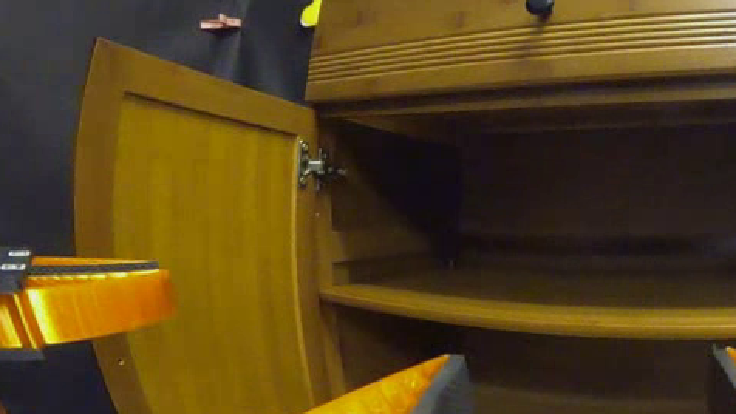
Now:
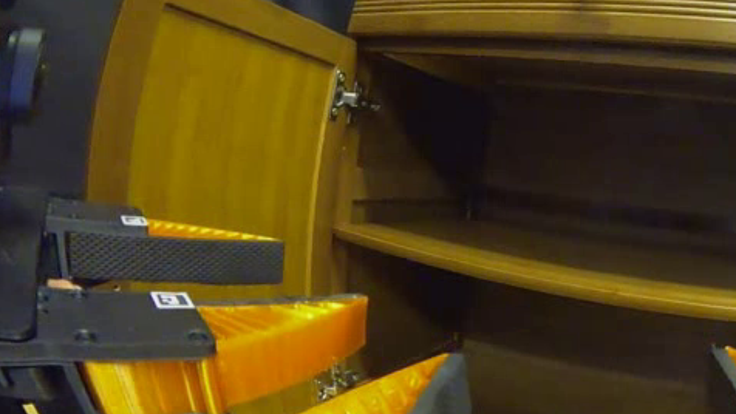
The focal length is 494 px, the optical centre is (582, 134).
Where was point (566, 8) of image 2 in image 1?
[510, 56]
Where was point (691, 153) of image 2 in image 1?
[660, 177]
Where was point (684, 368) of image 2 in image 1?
[679, 387]
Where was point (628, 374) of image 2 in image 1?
[634, 400]
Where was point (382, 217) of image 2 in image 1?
[365, 276]
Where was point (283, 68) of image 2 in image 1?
[247, 144]
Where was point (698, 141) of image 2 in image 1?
[665, 165]
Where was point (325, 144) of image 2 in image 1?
[298, 213]
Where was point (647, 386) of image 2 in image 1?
[655, 409]
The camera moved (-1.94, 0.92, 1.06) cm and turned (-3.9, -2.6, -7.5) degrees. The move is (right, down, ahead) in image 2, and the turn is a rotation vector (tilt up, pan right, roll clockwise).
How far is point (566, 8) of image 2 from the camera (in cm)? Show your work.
Match in image 1: (510, 56)
Lens distortion: too large to triangulate
Depth ≈ 40.8 cm
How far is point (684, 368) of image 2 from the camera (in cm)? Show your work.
Match in image 1: (679, 387)
Lens distortion: too large to triangulate
Depth ≈ 70.3 cm
